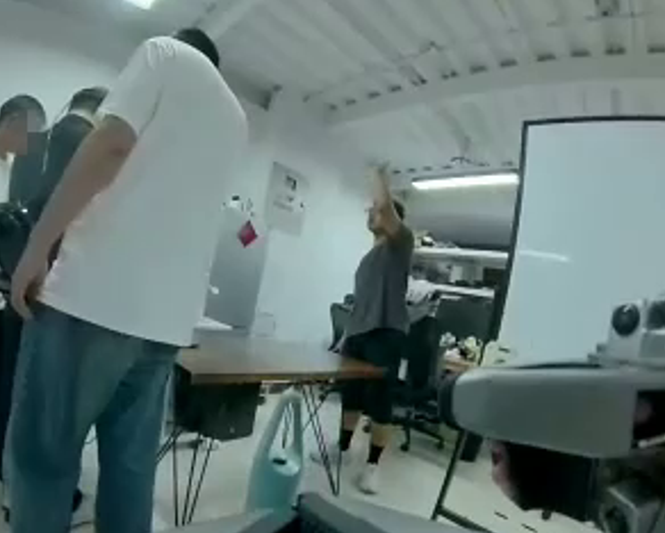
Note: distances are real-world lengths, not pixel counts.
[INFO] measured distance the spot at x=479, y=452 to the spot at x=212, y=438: 2.08 m
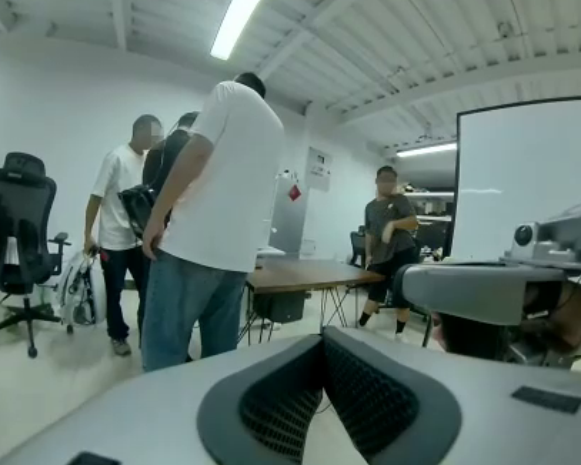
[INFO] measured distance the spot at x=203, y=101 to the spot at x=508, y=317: 3.04 m
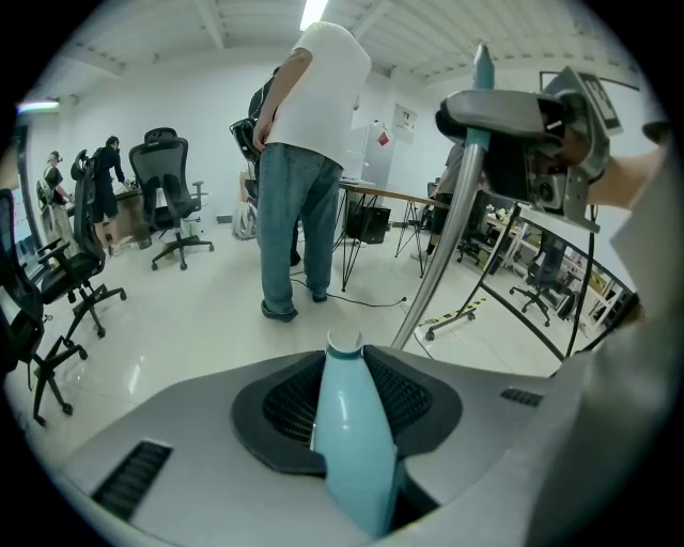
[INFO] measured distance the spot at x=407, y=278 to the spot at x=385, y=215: 0.91 m
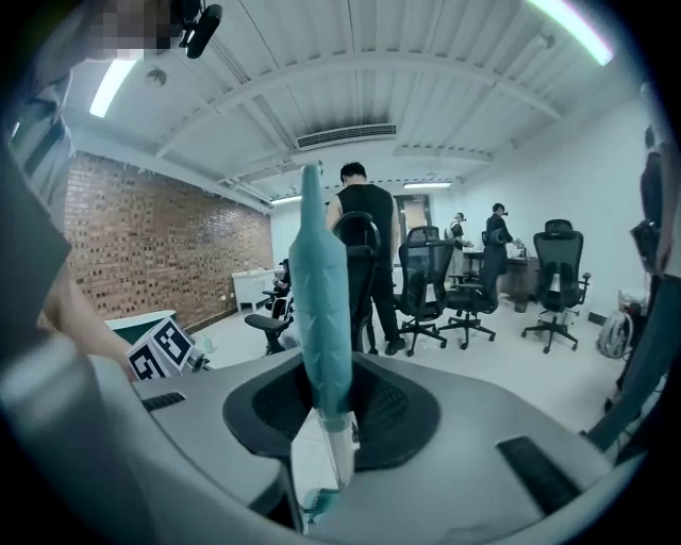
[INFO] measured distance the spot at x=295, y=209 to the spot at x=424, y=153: 3.55 m
